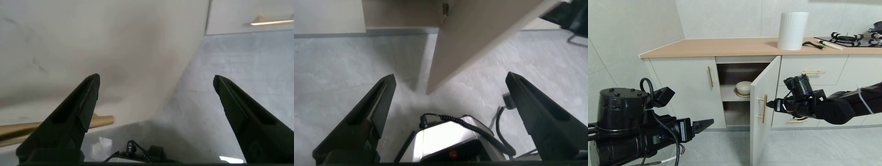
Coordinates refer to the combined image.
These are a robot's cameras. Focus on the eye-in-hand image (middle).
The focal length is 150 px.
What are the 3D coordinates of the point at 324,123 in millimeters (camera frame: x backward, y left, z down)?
(-640, 500, 175)

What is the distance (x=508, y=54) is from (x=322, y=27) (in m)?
1.137

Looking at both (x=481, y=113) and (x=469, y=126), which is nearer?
(x=469, y=126)

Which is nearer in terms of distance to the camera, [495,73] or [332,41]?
[332,41]

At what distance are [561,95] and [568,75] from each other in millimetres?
243

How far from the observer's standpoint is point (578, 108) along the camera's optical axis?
1397 mm

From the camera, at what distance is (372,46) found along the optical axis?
77.9cm

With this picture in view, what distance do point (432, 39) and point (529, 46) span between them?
34.17 inches

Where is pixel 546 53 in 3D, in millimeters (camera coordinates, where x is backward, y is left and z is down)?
(-1328, -944, -265)

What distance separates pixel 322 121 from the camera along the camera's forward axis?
2.091ft

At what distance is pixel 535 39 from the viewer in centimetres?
130.3

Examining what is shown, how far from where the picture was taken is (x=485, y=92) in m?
1.002

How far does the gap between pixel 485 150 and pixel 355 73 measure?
0.688 meters

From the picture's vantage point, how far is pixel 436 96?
86.1 cm

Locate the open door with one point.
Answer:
[478,46]

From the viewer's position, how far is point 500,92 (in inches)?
41.24

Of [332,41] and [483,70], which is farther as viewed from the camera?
[483,70]

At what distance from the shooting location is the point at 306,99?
24.75 inches
